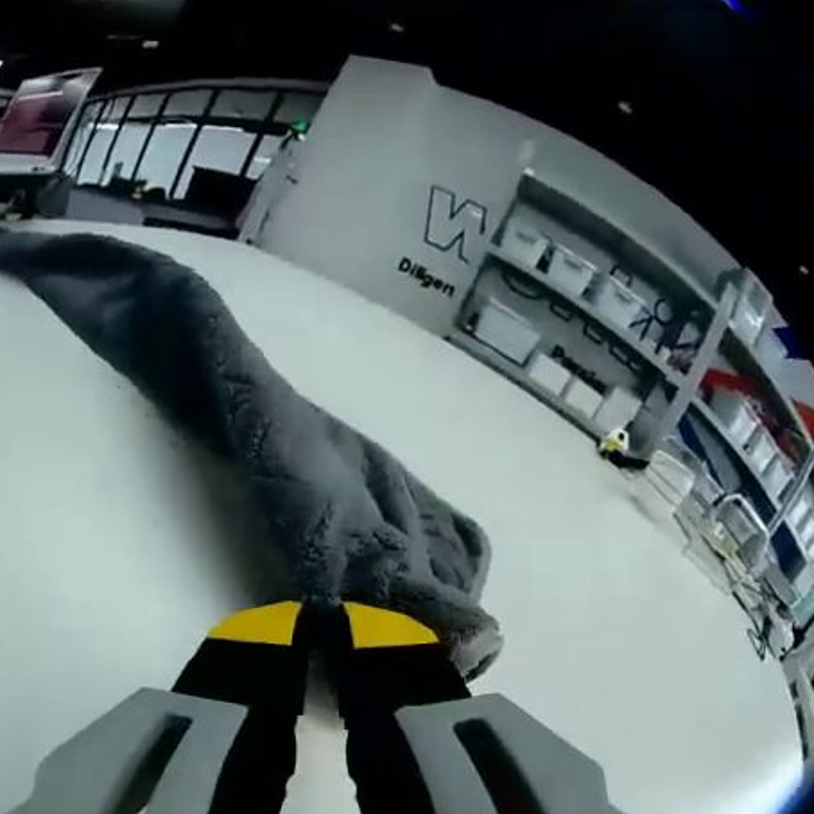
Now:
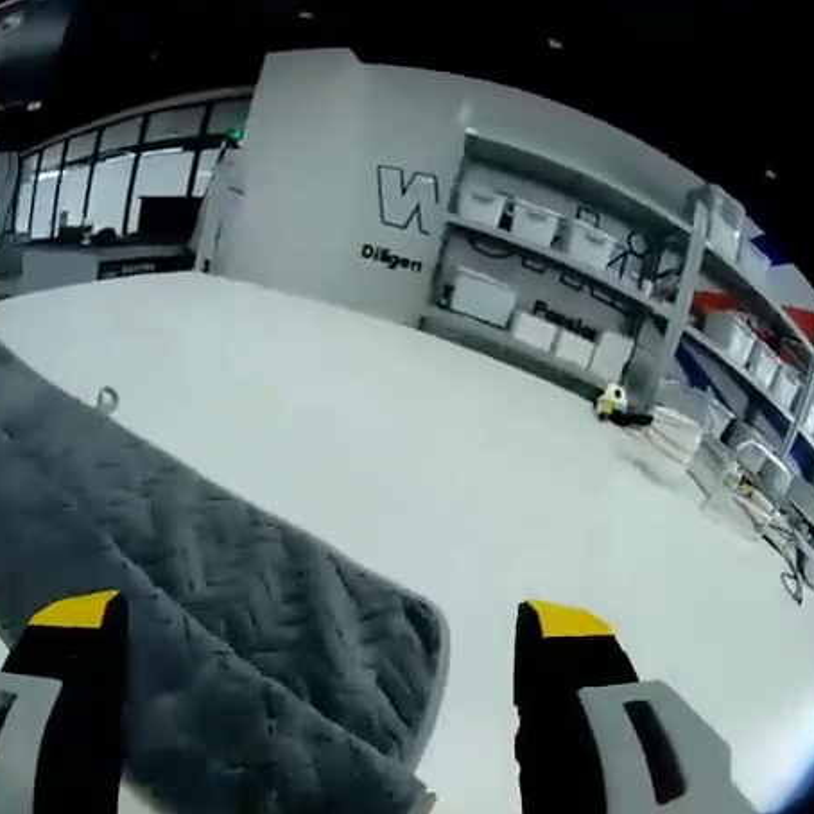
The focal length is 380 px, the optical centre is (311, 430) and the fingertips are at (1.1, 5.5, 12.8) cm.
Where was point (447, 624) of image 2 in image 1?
[485, 539]
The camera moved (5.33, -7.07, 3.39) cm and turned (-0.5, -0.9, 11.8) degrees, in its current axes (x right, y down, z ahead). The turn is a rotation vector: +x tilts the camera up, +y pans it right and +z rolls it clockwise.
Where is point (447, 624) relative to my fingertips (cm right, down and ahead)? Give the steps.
Match in image 1: (485, 539)
Lens distortion: too large to triangulate
Estimated depth ≈ 19.7 cm
Right of the camera ≈ 8.1 cm
Down from the camera ≈ 11.7 cm
From the fingertips = (right, down, depth) - fingertips = (8.1, 11.7, 19.7) - (1.1, 5.5, 12.8) = (7.0, 6.2, 6.9) cm
Would closing now pinch that exact spot? no
